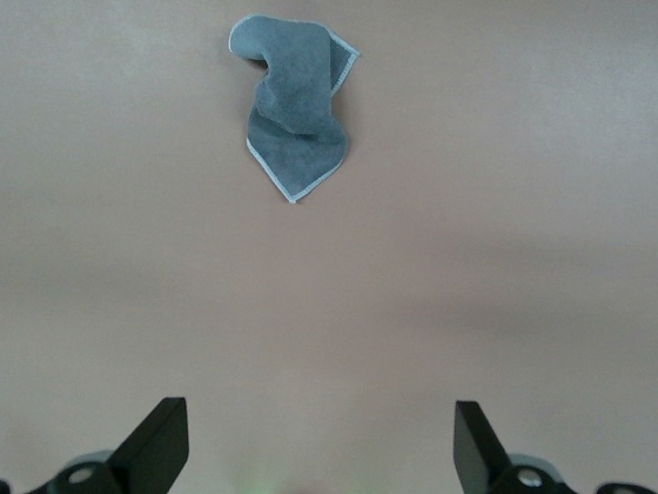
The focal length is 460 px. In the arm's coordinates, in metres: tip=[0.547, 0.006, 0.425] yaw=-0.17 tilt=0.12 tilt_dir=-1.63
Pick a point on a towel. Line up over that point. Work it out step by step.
Towel: at (296, 137)
Spot straight below the gripper: (338, 212)
Offset right in the picture ≈ -0.049 m
Offset up in the picture ≈ 0.094 m
Picture right, in the arm's axes = (cos(yaw), sin(yaw)) = (cos(-0.17), sin(-0.17)) = (0.986, -0.169)
Picture up, in the arm's axes = (-sin(yaw), cos(yaw)) = (0.169, 0.986)
Move = offset right * picture right + offset up * picture up = -0.049 * (0.986, -0.169) + 0.094 * (0.169, 0.986) = (-0.032, 0.101) m
Target = tip + move = (0.547, 0.006) + (-0.032, 0.101) = (0.515, 0.107) m
Length of the move = sqrt((-0.032)^2 + 0.101^2) = 0.106 m
Already lined up (within 0.02 m)? 0.106 >= 0.02, so no
